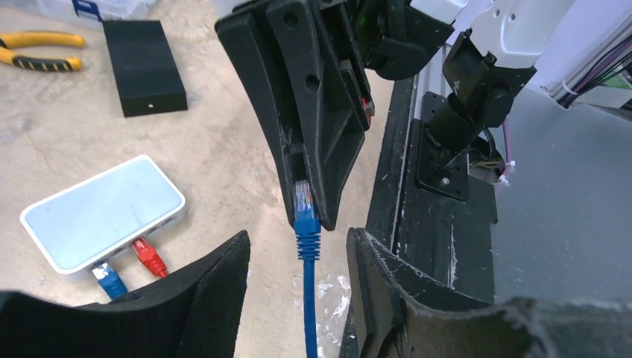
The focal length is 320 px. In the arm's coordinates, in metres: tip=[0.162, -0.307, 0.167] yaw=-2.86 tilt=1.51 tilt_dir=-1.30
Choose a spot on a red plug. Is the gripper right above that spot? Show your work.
Red plug: at (147, 256)
Going straight down, the gripper lands at: (267, 323)
Error right in the image: about -0.102 m
Error up in the image: about 0.039 m
Image right, in the arm's axes = (cos(yaw), sin(yaw)) = (cos(-2.86), sin(-2.86)) = (-0.961, -0.278)
Image up, in the arm's axes = (-sin(yaw), cos(yaw)) = (0.278, -0.961)
Move = error right * image right + error up * image up = -0.102 * (-0.961, -0.278) + 0.039 * (0.278, -0.961) = (0.109, -0.009) m
Goal = tip + move = (0.162, -0.307) + (0.109, -0.009) = (0.271, -0.316) m
Distance to move = sqrt(0.109^2 + (-0.009)^2) = 0.109 m
Lined up (within 0.02 m)? 0.109 >= 0.02, so no
